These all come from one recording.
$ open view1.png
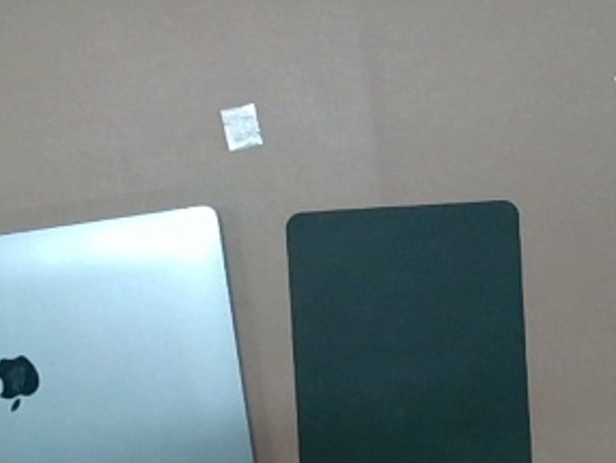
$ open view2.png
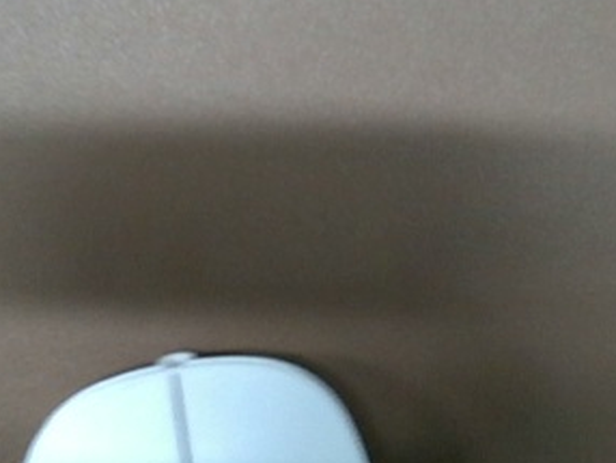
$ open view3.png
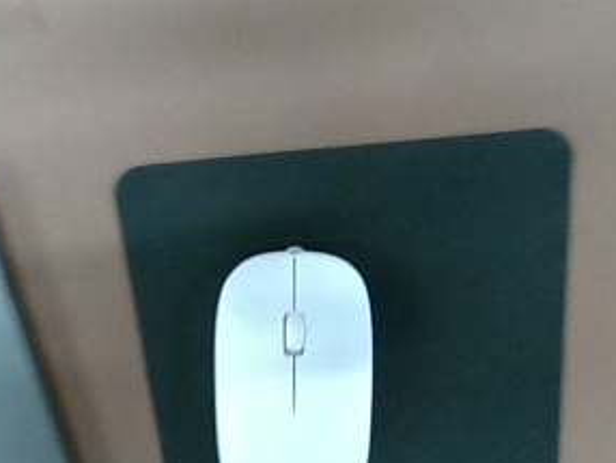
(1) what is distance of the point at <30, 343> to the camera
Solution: About 31.0 centimetres
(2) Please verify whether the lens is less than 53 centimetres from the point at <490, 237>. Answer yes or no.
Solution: Yes
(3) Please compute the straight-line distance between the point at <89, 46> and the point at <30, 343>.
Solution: About 11.4 centimetres
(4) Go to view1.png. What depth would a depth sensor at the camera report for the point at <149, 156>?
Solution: About 58.1 centimetres
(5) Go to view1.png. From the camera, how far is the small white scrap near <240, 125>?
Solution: About 58.5 centimetres
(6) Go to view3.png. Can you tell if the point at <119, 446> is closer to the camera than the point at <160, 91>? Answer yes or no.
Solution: No
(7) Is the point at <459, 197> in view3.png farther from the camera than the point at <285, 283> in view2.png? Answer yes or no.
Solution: Yes
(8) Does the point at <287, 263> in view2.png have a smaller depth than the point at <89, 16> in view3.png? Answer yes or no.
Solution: Yes
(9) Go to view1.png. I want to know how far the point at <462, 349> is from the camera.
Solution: About 59.2 centimetres
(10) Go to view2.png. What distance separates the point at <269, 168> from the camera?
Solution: About 13.5 centimetres
